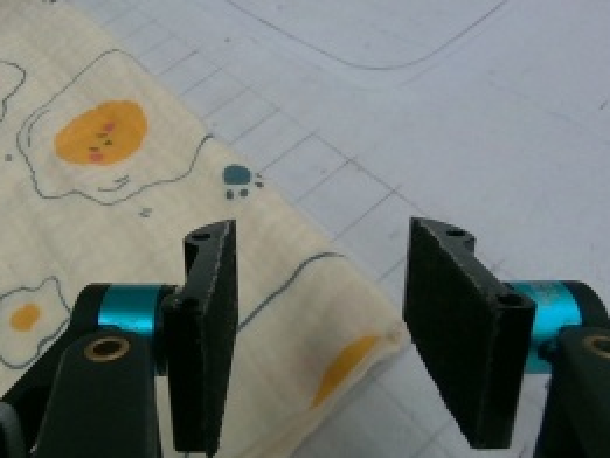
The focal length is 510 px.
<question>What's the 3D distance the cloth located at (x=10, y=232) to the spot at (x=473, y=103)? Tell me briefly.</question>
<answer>Just about 171 millimeters.</answer>
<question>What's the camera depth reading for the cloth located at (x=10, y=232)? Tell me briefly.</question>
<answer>177 millimeters or so.</answer>
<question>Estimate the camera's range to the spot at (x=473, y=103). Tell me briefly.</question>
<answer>The depth is 181 millimeters.</answer>
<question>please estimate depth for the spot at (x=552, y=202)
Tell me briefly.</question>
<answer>It's 154 millimeters away.</answer>
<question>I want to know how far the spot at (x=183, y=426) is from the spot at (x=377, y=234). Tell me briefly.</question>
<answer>About 96 millimeters.</answer>
